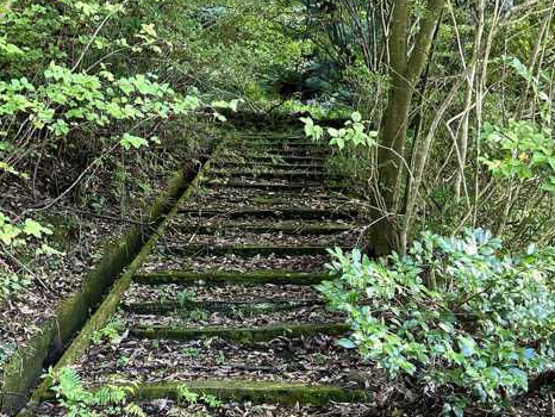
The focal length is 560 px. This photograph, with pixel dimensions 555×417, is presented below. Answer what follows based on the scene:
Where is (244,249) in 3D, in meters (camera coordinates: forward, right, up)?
(5.74, -0.34, -0.43)

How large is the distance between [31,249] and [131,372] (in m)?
1.48

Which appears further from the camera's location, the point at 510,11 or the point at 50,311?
the point at 50,311

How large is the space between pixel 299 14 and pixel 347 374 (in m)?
6.70

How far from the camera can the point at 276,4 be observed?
29.3 feet

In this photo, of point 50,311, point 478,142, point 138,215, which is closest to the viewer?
point 478,142

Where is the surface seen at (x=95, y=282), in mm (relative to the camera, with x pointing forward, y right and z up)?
(4874, -1603, -658)

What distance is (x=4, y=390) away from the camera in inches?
127

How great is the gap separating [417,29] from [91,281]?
336 centimetres

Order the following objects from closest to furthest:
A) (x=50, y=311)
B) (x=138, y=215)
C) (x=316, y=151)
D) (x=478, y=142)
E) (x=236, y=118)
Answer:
(x=478, y=142) → (x=50, y=311) → (x=138, y=215) → (x=316, y=151) → (x=236, y=118)

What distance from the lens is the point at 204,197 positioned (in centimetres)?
713

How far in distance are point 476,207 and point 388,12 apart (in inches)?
130

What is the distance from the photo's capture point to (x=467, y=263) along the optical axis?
2557 mm

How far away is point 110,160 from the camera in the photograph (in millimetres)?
6080

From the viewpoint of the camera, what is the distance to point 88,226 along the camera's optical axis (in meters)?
5.43

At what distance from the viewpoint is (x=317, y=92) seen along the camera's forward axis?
40.6 feet

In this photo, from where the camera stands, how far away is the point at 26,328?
3.74 metres

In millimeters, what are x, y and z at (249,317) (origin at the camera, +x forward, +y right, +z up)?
(4607, -234, -906)

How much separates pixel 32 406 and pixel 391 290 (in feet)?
7.51

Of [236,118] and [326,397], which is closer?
[326,397]

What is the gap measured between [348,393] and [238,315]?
1.45 m

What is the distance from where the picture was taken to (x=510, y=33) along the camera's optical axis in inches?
169

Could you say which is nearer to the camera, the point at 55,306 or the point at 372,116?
the point at 55,306
